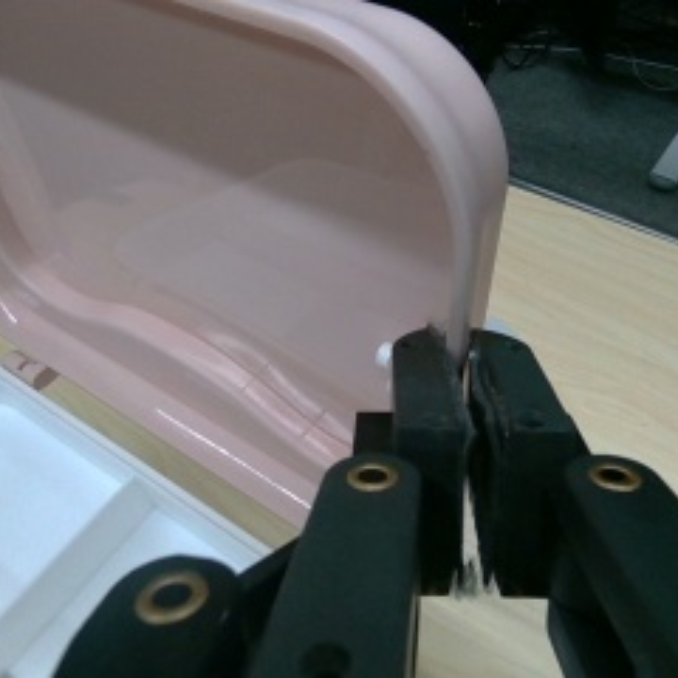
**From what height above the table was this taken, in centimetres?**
about 32.3 cm

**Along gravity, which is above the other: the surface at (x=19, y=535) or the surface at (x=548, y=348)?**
the surface at (x=19, y=535)

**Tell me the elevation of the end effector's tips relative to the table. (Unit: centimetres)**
about 23.1 cm

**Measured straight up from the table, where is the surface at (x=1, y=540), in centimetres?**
about 10.6 cm

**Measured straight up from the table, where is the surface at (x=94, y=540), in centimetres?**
about 11.7 cm

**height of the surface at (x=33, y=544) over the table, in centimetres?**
about 10.6 cm

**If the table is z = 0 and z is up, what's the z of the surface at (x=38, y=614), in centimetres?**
about 11.1 cm

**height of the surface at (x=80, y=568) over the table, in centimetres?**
about 11.3 cm

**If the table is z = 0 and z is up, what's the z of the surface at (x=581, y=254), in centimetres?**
about 0.0 cm

